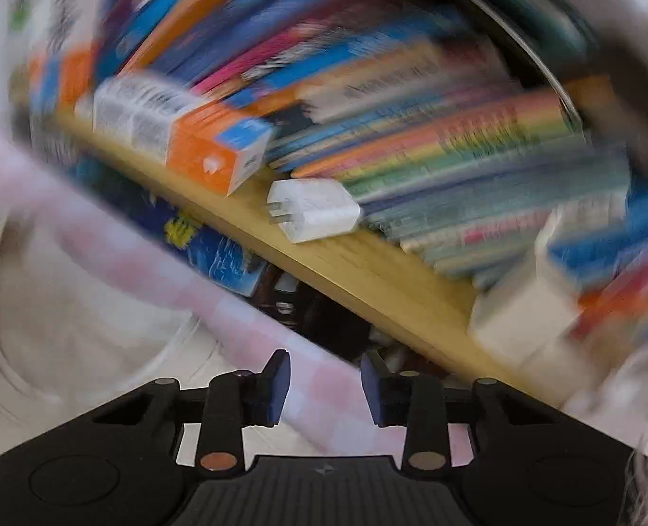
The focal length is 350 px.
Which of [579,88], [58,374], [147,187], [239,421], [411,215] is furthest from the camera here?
[411,215]

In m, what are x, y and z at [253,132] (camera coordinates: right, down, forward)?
(-0.045, -0.084, 0.215)

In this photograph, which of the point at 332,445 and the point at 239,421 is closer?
the point at 239,421

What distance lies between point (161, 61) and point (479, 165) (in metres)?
0.263

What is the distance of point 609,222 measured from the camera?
191mm

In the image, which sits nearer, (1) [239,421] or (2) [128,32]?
(1) [239,421]

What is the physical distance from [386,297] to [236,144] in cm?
13.6

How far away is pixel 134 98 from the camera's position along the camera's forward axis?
21.1cm

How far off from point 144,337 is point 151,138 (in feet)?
0.458

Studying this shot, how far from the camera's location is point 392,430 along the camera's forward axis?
204mm

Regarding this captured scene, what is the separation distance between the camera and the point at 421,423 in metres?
0.068

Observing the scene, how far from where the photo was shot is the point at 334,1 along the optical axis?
0.181m

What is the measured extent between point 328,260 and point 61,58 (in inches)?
11.17

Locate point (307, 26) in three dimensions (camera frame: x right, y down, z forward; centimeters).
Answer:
(-1.1, -15.6, 19.6)

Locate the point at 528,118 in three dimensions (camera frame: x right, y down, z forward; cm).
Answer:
(13.1, -9.3, 18.6)

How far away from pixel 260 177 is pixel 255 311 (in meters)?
0.096

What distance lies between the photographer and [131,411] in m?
0.072

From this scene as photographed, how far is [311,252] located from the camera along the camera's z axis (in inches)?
8.82

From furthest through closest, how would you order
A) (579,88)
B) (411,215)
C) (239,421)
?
(411,215), (579,88), (239,421)

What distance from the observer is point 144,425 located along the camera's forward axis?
0.062 m

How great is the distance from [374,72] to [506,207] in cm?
12.7

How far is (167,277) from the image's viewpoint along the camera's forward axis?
20.7cm

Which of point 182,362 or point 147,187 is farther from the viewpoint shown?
point 147,187
